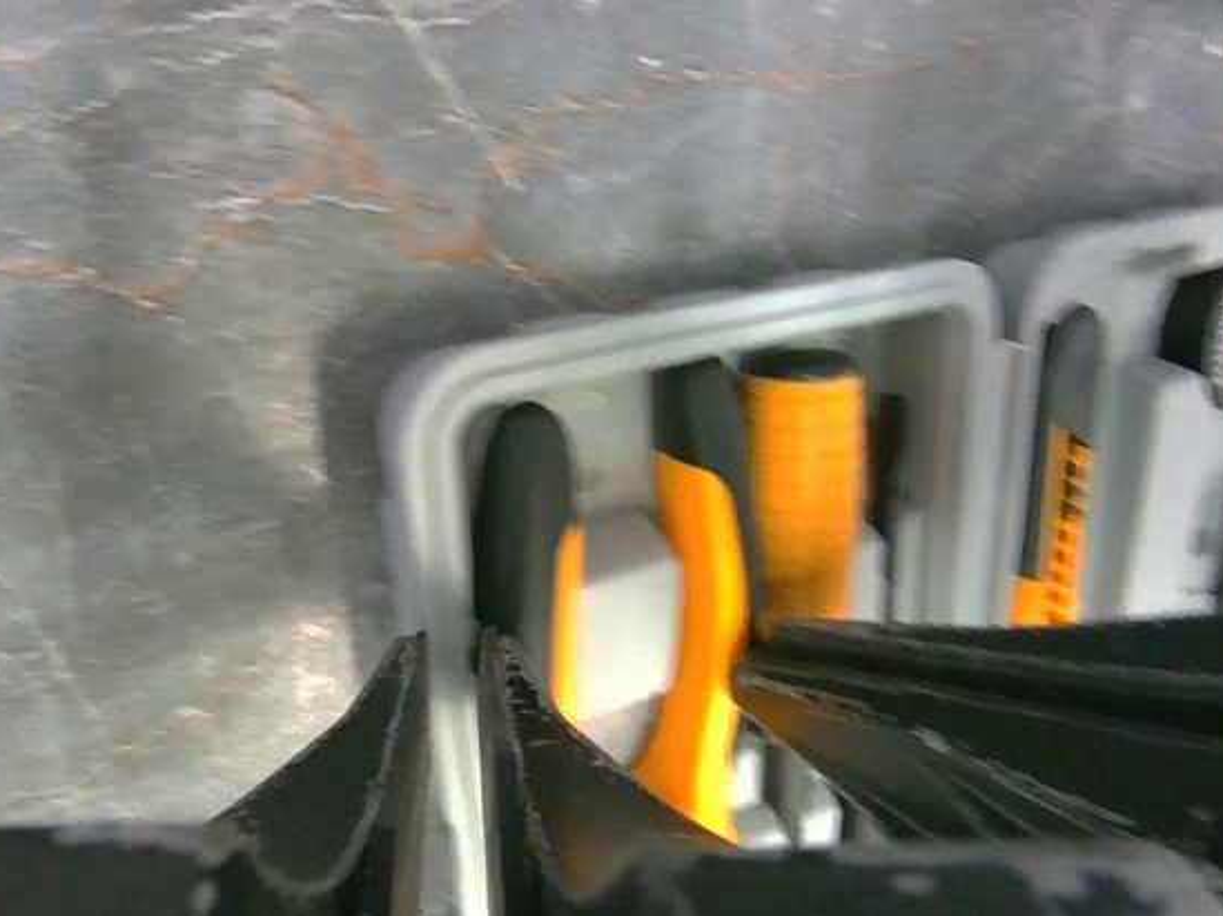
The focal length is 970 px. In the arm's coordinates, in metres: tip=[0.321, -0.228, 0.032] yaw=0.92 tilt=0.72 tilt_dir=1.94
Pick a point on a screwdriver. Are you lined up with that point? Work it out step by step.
Screwdriver: at (526, 533)
Where the gripper would land if lowered vertically: (396, 605)
Error right in the image ≈ 0.012 m
Error up in the image ≈ 0.018 m
Image right, in the arm's axes = (cos(yaw), sin(yaw)) = (cos(0.92), sin(0.92)) = (0.606, 0.796)
Image up, in the arm's axes = (-sin(yaw), cos(yaw)) = (-0.796, 0.606)
Move = error right × image right + error up × image up = 0.012 × (0.606, 0.796) + 0.018 × (-0.796, 0.606) = (-0.007, 0.020) m
New position = tip + move = (0.321, -0.228) + (-0.007, 0.020) = (0.314, -0.208) m
Distance to move = √((-0.007)² + 0.020²) = 0.021 m
Lined up (within 0.02 m)? 0.021 ≥ 0.02, so no
